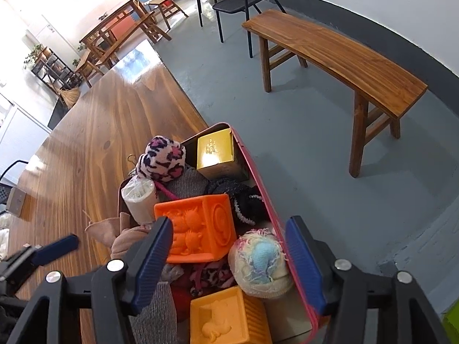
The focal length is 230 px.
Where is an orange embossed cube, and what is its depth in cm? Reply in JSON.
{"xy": [196, 227], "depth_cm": 17.4}
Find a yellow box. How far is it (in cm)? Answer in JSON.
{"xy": [214, 151], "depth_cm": 24.2}
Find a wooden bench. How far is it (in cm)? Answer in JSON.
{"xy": [335, 58], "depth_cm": 70.0}
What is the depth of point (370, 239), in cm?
75.9
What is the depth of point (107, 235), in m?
0.241
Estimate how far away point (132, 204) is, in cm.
22.1
